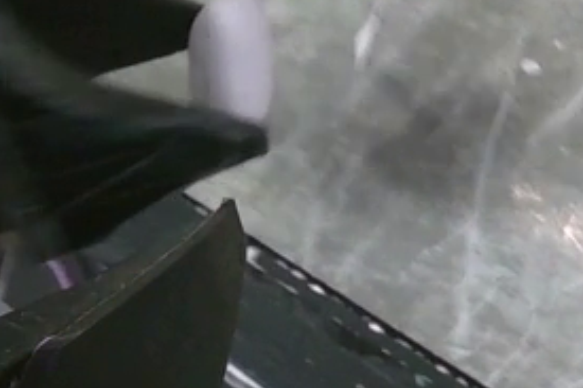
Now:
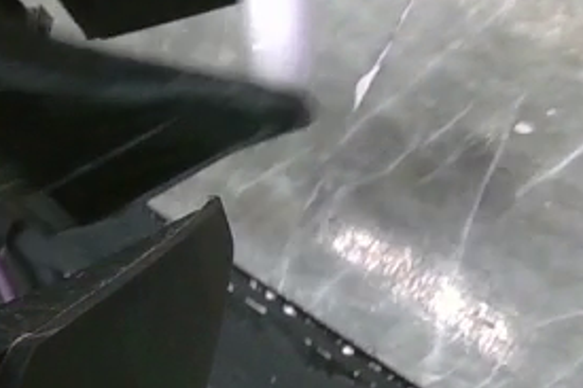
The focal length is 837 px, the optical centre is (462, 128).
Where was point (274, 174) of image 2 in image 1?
[288, 147]
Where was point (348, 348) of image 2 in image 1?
[376, 325]
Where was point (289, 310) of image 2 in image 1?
[316, 288]
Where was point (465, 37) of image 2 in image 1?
out of view
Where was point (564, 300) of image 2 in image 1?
out of view
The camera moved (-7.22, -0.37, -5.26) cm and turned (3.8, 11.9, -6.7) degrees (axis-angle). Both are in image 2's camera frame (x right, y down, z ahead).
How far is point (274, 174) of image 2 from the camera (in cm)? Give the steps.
Match in image 1: (288, 147)
Lens distortion: small
Corrected for the turn = (288, 147) rotated by (-3.8, -11.9, 6.7) degrees = (91, 173)
Parallax in x = 91 - 274 = -183 px
Pixels from centre = 91 - 462 = -371 px
Depth = (focal length * move right - pixels from centre * move ahead) / parallax = (837 * (-7.22) - (-371) * (-5.26)) / (-183) = (-6043.14 - 1951.46) / (-183) = -7994.6 / (-183) = 43.7 cm
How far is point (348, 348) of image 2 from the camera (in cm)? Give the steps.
Match in image 1: (376, 325)
Lens distortion: small
Corrected for the turn = (376, 325) rotated by (-3.8, -11.9, 6.7) degrees = (163, 373)
Parallax in x = 163 - 348 = -185 px
Pixels from centre = 163 - 462 = -299 px
Depth = (focal length * move right - pixels from centre * move ahead) / parallax = (837 * (-7.22) - (-299) * (-5.26)) / (-185) = (-6043.14 - 1572.74) / (-185) = -7615.88 / (-185) = 41.2 cm
